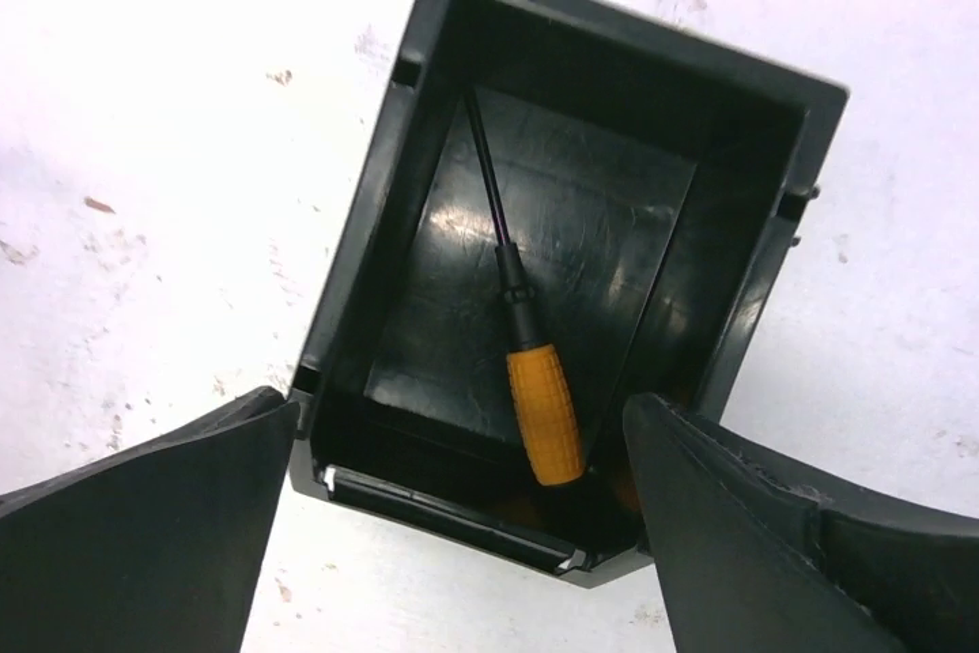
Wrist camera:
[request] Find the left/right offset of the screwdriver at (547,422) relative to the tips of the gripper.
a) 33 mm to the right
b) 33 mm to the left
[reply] a
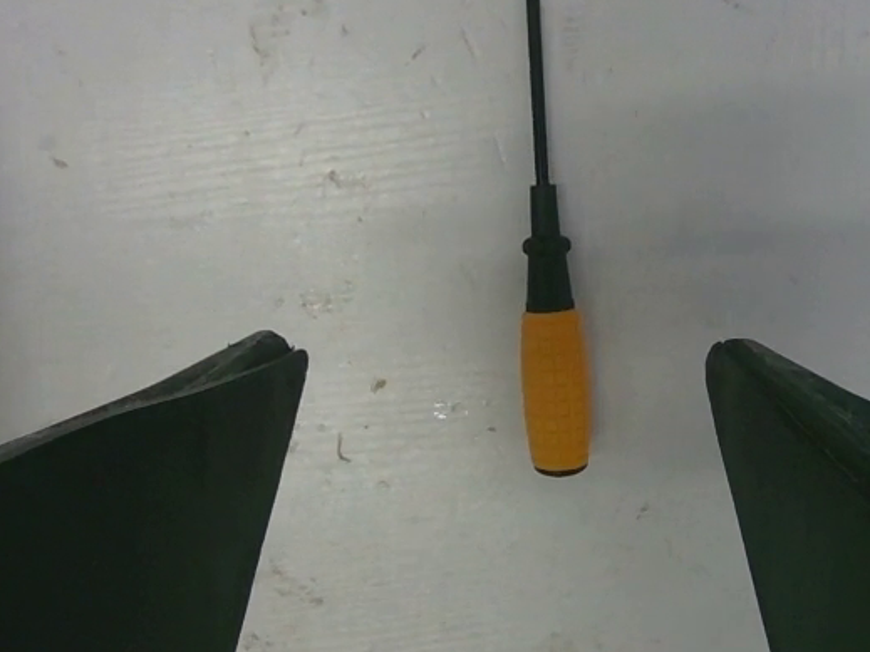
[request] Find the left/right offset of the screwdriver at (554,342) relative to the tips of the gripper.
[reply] 16 mm to the right
